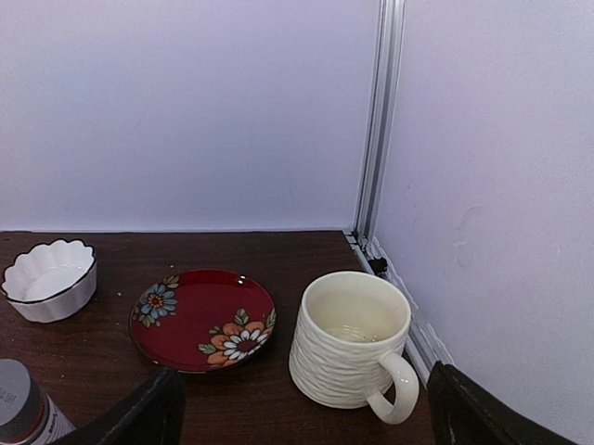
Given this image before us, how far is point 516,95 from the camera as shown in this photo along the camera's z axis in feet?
0.726

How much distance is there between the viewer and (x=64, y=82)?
0.382 metres

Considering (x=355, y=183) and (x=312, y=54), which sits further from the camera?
(x=355, y=183)

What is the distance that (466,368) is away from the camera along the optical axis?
0.287m

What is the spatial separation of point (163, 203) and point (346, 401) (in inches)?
16.70

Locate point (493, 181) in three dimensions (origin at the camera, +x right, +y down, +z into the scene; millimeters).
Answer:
(186, -38, 265)

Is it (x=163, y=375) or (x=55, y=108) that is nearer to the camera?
(x=163, y=375)

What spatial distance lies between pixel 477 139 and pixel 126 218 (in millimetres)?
543

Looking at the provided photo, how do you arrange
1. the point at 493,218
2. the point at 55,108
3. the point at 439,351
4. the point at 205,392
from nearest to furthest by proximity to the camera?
the point at 205,392
the point at 493,218
the point at 439,351
the point at 55,108

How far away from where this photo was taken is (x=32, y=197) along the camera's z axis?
1.458 feet

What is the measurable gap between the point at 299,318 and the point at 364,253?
331 millimetres

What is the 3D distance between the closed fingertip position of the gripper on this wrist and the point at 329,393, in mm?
165

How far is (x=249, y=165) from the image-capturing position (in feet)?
1.645

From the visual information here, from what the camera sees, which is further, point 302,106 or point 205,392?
point 302,106

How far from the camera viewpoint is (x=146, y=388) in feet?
0.244

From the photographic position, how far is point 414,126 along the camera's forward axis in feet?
1.369

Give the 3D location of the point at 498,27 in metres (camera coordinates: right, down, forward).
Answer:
(0.192, -0.188, 0.225)

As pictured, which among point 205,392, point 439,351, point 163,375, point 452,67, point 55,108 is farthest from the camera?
point 55,108

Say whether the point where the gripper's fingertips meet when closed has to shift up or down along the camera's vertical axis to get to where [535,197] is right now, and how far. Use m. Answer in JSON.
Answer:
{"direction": "up", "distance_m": 0.074}

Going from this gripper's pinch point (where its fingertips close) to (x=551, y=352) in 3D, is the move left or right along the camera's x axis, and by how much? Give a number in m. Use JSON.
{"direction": "right", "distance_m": 0.195}

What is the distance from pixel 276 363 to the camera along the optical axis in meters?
0.284

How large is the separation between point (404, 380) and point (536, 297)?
13.2 centimetres

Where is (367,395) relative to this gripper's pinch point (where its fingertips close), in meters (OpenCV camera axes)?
(0.053, 0.092, 0.139)

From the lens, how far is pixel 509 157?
0.791ft

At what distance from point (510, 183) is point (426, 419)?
226mm

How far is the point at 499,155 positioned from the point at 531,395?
0.219m

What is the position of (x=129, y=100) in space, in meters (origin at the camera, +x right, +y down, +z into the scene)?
(-0.271, -0.189, 0.421)
